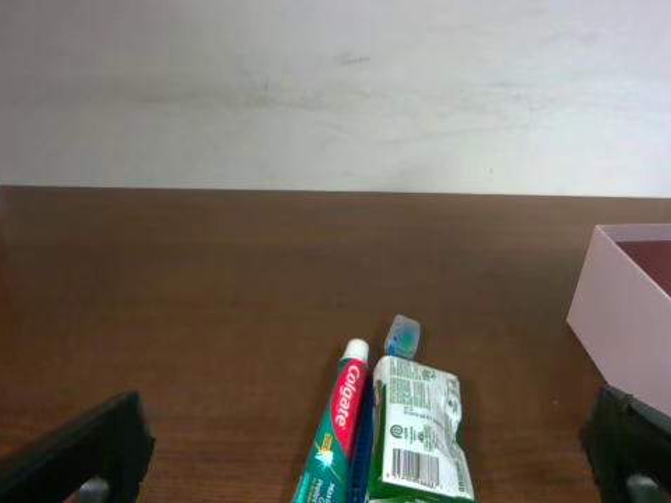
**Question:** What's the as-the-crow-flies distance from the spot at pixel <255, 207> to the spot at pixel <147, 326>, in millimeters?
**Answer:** about 240 millimeters

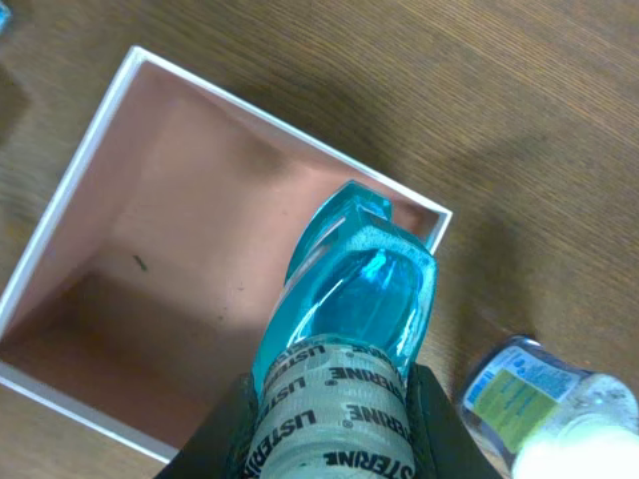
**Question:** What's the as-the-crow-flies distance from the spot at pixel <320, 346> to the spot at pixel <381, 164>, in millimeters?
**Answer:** about 259 millimeters

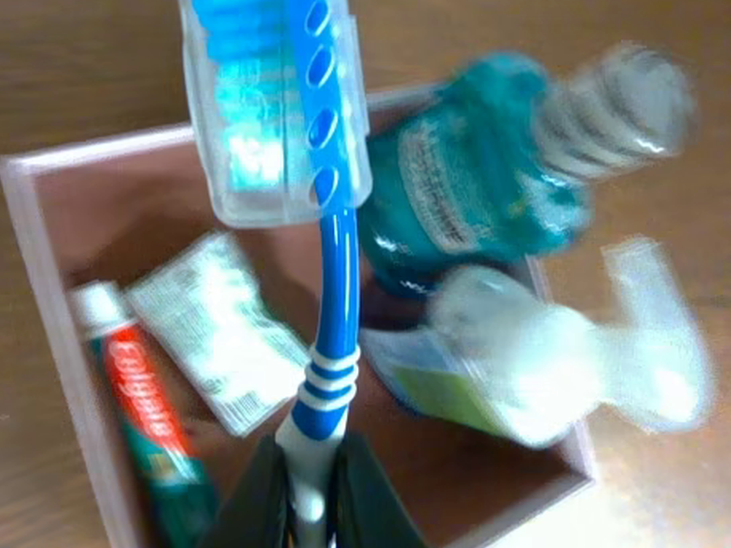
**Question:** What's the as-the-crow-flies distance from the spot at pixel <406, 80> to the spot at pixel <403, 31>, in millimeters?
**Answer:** about 33 millimeters

